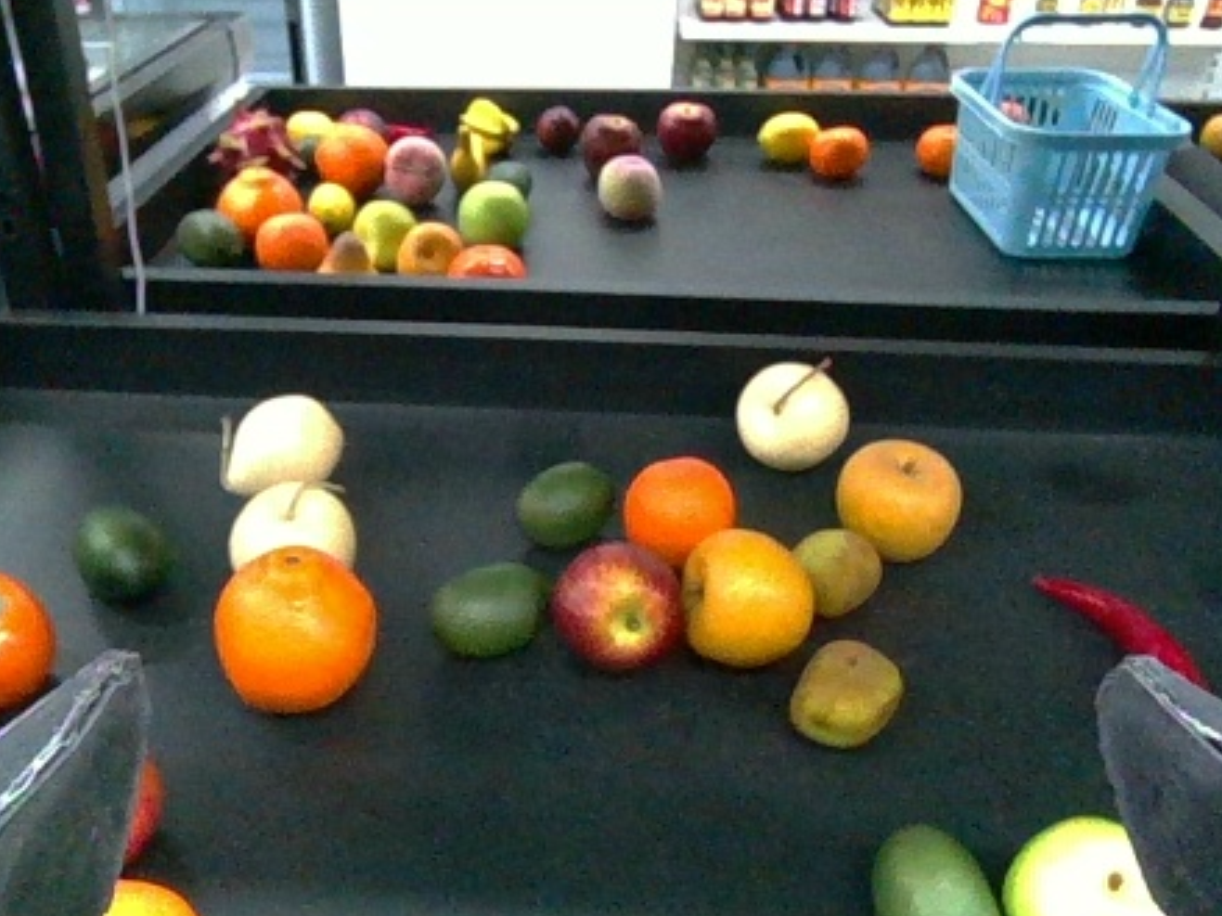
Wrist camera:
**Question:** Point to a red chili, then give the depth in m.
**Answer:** (1123, 622), 0.74 metres

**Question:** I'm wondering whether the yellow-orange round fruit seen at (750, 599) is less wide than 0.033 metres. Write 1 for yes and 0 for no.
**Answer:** 0

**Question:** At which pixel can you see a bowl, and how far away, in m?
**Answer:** The camera can't see the bowl from here.

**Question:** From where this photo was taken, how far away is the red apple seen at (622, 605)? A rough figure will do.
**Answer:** about 0.69 metres

